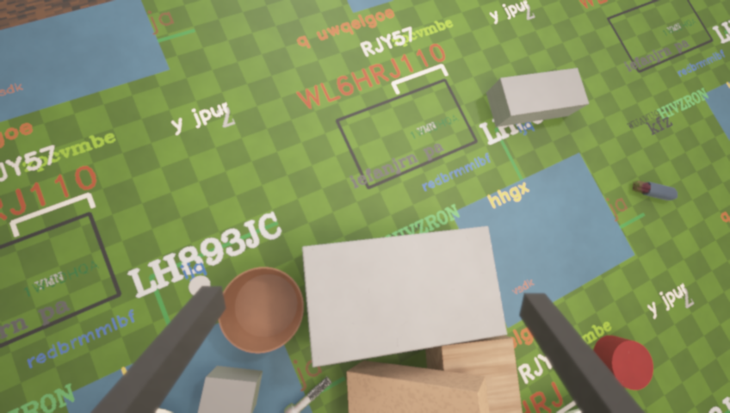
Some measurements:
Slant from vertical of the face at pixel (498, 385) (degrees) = 90°
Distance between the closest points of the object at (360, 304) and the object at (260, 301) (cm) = 0.6 cm
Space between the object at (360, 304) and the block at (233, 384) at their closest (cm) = 5.3 cm
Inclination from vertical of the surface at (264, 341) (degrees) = 18°
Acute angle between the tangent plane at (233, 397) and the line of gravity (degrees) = 90°
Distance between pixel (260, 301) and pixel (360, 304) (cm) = 10.8 cm
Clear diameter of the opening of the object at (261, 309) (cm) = 7.1 cm
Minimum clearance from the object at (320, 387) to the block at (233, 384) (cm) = 2.7 cm
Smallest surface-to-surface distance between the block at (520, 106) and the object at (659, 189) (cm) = 11.1 cm
